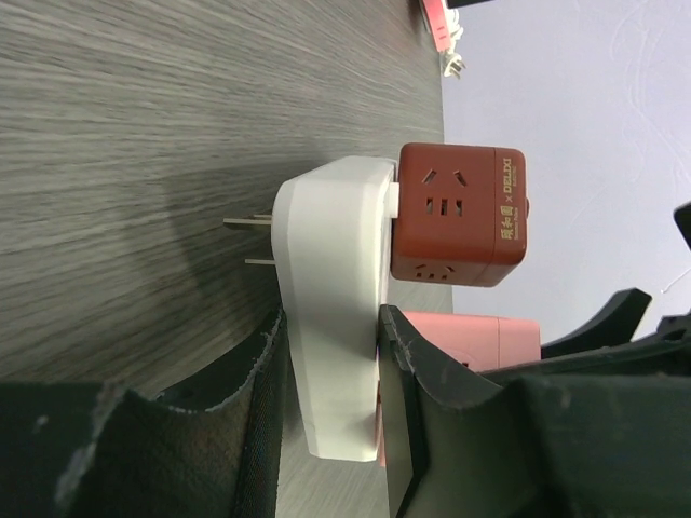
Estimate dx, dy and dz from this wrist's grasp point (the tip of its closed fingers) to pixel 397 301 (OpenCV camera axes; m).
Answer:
(0.048, 0.017, 0.217)

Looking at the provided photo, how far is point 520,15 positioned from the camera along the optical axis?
0.594m

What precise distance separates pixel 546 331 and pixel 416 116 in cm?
42.2

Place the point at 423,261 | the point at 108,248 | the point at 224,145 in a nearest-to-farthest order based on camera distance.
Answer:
the point at 108,248 < the point at 224,145 < the point at 423,261

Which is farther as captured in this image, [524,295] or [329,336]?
[524,295]

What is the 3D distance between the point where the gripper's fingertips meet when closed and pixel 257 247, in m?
0.048

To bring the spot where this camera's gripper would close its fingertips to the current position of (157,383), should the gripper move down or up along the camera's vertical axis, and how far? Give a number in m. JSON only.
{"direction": "down", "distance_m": 0.018}

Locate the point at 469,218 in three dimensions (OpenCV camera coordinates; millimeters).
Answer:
(52, -18, 181)

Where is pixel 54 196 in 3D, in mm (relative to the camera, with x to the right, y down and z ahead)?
(-68, -15, 98)

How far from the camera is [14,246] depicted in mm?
90

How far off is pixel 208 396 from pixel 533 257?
2.182ft

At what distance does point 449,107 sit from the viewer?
0.653m

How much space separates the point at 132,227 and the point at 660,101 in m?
0.679

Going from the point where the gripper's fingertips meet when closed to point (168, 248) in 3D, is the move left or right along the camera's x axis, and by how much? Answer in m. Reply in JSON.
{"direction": "left", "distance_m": 0.051}

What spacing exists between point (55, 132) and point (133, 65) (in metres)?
0.033

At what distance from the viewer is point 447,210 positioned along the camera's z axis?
182mm

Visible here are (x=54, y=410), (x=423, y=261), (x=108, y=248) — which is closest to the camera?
(x=54, y=410)

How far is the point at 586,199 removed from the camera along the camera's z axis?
0.612m

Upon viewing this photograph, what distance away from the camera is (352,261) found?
0.118 meters

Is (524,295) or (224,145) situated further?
(524,295)

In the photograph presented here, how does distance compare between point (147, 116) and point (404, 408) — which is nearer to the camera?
point (404, 408)

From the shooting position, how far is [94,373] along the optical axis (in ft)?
0.349

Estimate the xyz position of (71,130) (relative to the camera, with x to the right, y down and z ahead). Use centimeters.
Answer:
(-6.7, -3.2, 10.2)

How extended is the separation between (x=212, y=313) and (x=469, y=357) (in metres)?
0.098

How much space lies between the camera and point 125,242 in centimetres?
11.6

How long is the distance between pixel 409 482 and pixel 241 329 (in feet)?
0.317

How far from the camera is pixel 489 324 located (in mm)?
170
